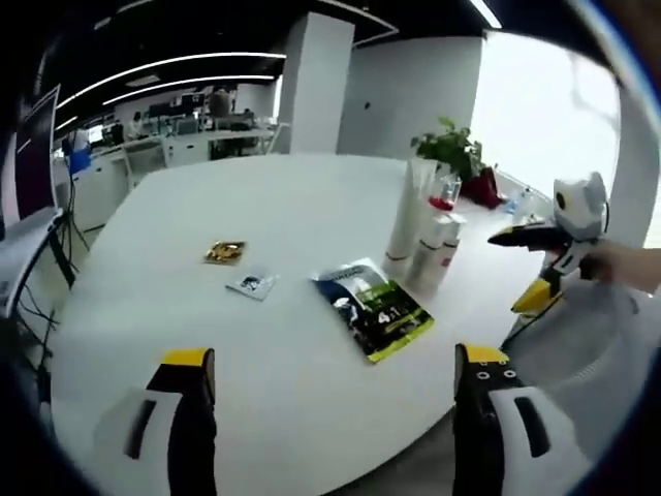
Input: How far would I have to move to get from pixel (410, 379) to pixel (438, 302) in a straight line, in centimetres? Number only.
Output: 14.7
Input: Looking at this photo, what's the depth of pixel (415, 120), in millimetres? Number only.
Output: 2370
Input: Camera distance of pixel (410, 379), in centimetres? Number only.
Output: 19.9
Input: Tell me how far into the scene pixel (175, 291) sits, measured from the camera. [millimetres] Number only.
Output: 248
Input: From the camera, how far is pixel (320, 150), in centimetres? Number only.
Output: 285.8
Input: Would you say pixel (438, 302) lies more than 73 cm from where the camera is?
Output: no
